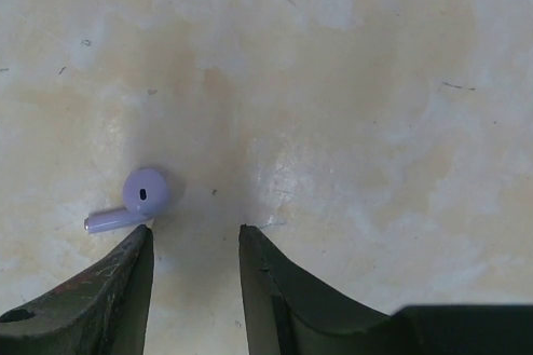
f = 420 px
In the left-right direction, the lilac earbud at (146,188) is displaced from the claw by 2 centimeters left.
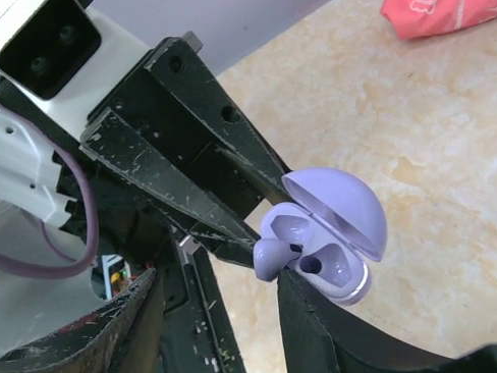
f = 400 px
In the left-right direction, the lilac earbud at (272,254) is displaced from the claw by 2 centimeters right.
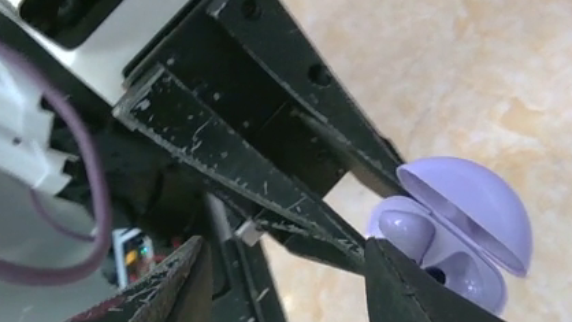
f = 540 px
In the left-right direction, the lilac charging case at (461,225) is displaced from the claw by 5 centimeters right.
